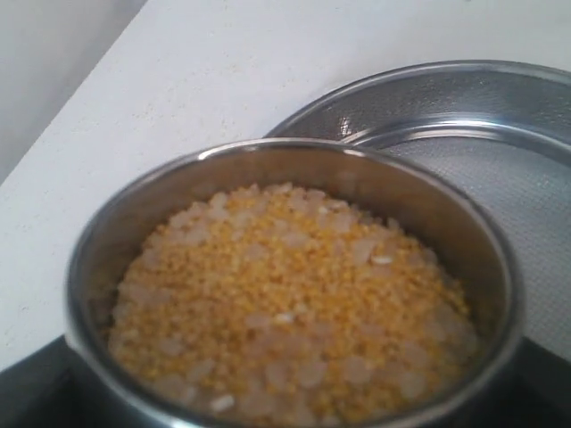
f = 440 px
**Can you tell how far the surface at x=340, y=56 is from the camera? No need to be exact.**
13 in

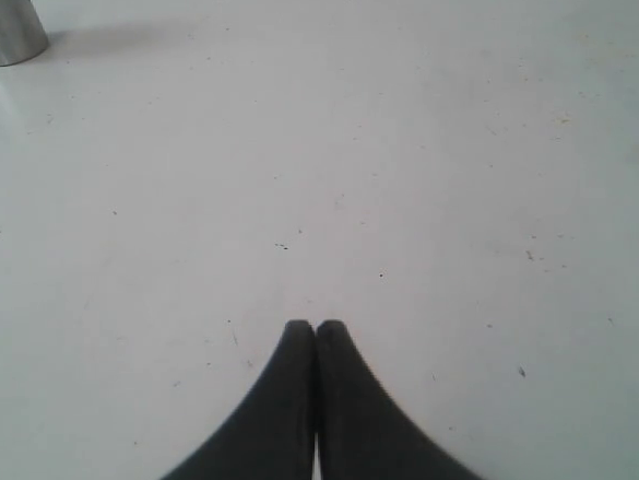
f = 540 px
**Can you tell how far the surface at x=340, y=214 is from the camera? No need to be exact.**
13 in

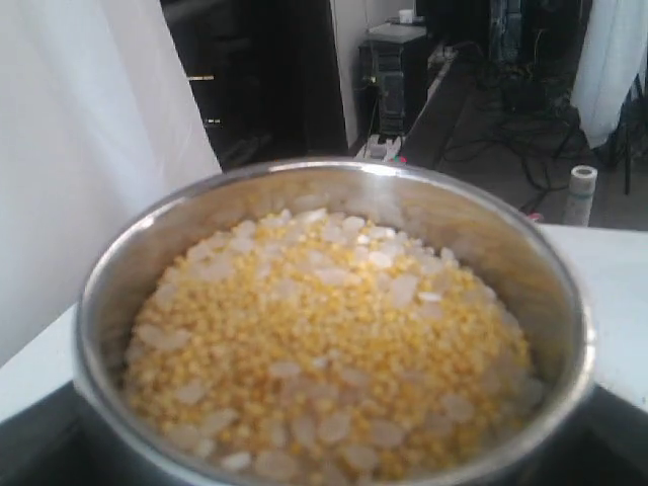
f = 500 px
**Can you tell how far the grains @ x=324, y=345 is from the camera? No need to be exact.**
3 in

